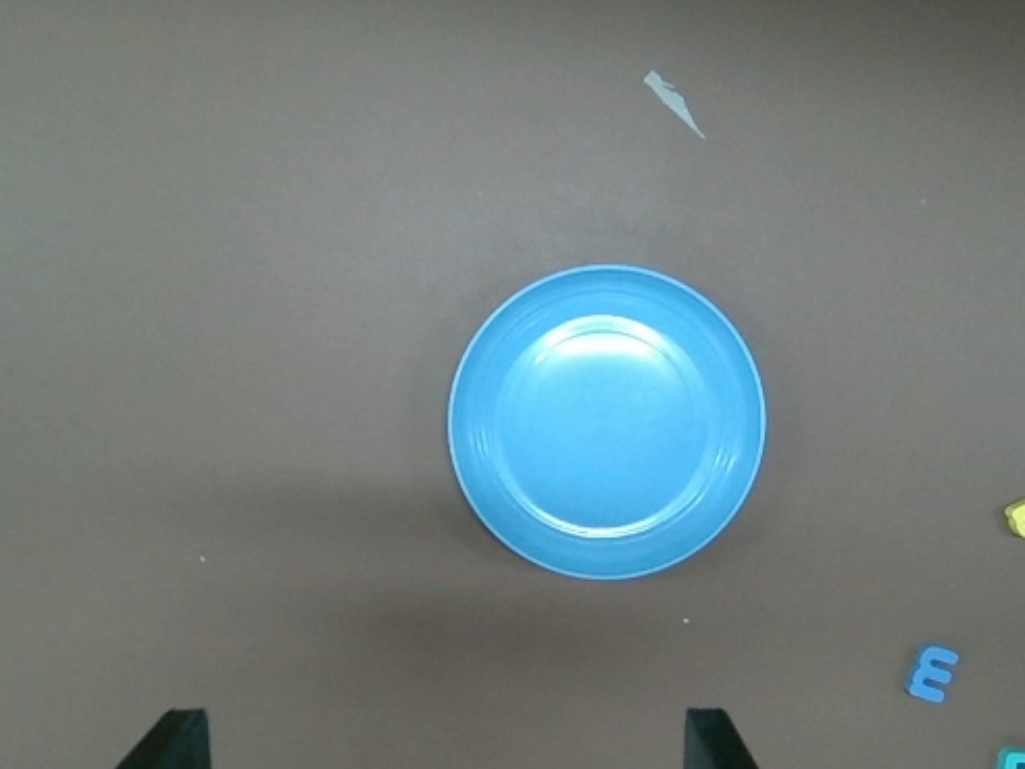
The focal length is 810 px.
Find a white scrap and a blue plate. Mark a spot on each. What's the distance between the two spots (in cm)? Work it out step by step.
White scrap: pixel (671, 98), depth ≈ 51.2 cm
Blue plate: pixel (607, 411), depth ≈ 52.3 cm
Difference in the image plane ≈ 20.3 cm
Depth difference = 52.3 − 51.2 = 1.1 cm
Total distance = √(difference in the image plane² + depth difference²) = √(20.3² + 1.1²) = 20.3 cm
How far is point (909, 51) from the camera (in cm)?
50.8
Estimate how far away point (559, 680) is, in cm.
54.5
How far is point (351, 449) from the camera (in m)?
0.533
